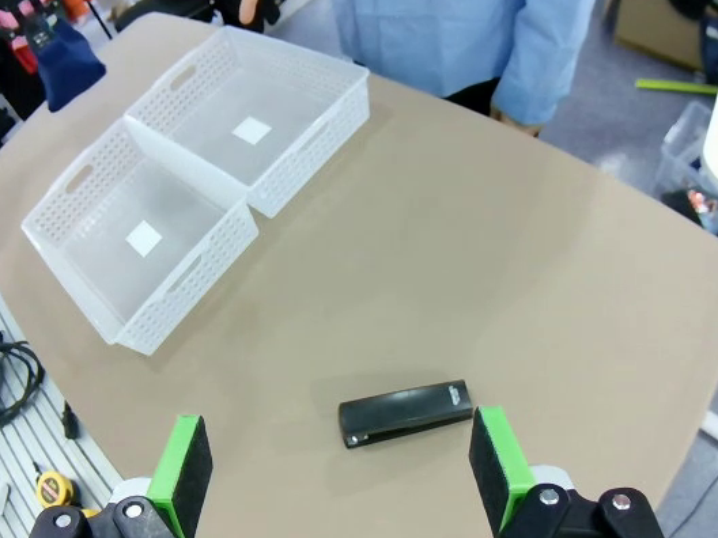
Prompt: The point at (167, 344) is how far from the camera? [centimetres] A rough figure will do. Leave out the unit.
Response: 52

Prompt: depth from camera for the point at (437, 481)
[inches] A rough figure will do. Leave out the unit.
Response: 16

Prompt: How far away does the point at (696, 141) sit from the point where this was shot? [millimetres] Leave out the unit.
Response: 1522

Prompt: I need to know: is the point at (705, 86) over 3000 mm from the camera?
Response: Nope

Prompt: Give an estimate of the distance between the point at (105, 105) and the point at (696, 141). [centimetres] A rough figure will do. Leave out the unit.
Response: 190

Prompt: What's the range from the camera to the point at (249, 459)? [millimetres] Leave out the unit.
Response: 445

